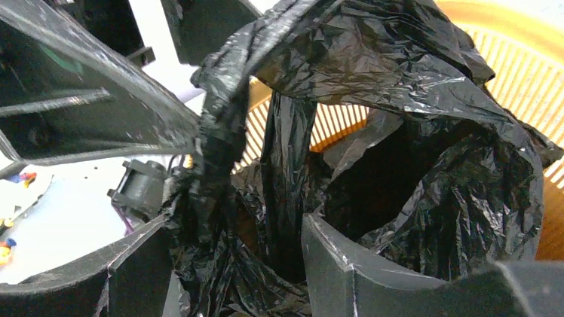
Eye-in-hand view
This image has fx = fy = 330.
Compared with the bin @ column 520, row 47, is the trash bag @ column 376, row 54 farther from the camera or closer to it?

Closer

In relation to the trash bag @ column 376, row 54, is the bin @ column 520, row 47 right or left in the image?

Right

